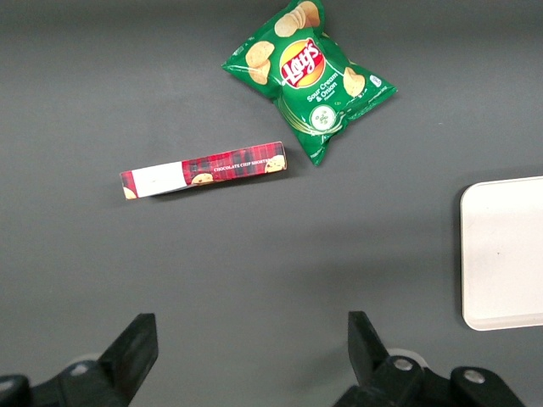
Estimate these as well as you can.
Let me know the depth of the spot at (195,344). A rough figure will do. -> 23 in
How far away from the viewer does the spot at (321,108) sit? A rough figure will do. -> 18 in
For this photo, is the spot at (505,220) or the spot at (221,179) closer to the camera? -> The spot at (221,179)
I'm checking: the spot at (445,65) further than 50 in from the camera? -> No
